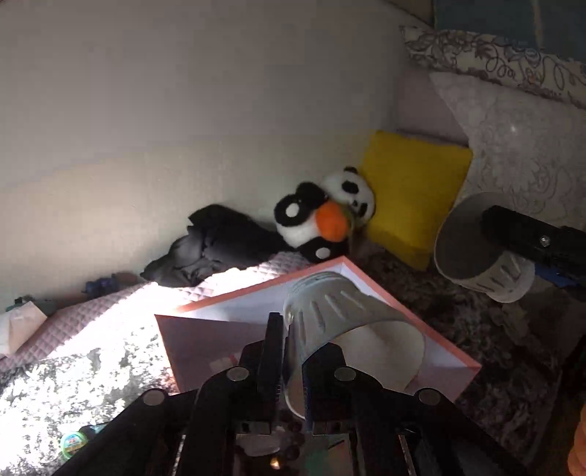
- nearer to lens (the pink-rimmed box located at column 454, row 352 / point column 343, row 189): pink-rimmed box located at column 454, row 352
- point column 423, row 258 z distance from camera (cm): 63.1
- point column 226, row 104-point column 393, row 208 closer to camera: point column 226, row 104
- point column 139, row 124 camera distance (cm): 47.2
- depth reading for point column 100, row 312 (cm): 46.3
